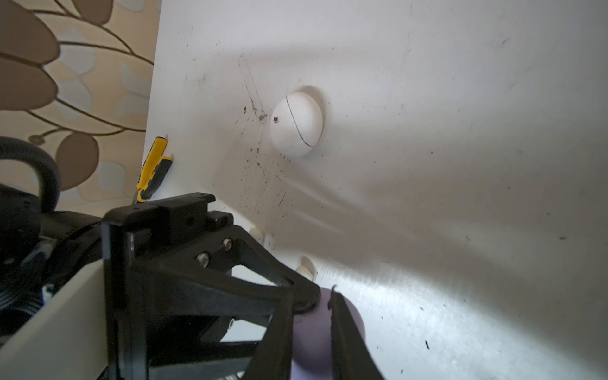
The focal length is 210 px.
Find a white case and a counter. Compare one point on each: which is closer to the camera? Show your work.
White case: at (295, 123), depth ≈ 16.5 cm
Counter: at (460, 164), depth ≈ 12.1 cm
Depths: 12.1 < 16.5
Answer: counter
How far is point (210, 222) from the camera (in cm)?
14.1
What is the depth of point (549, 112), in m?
0.101
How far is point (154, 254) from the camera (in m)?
0.107
